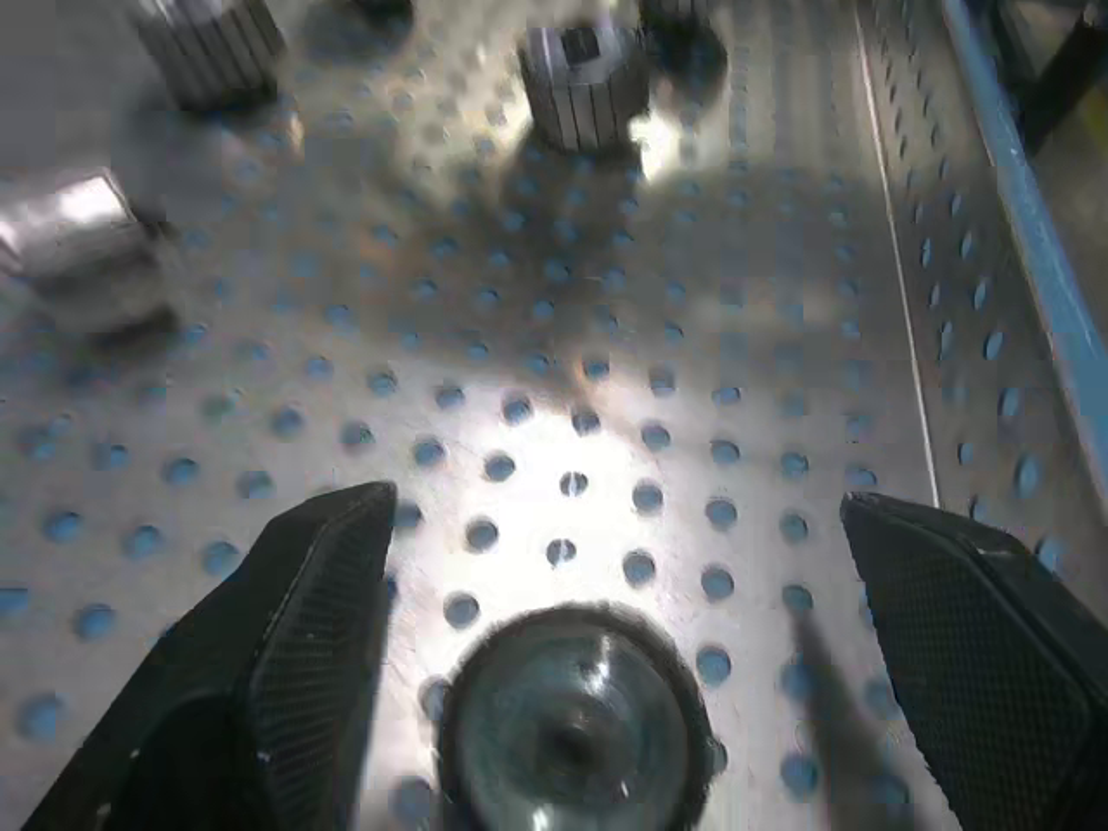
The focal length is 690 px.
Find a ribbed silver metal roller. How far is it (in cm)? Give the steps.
Location: (213, 47)
Edge pixels: (153, 55), (277, 55)
Size in the image = 277 - 153 = 124 px
True size: about 3.2 cm
Distance from the camera = focal length * true size / size in the image = 690 * 3.2 / 124 = 17.8 cm
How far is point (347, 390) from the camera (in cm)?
14.3
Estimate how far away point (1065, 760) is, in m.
0.06
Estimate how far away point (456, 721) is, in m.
0.09
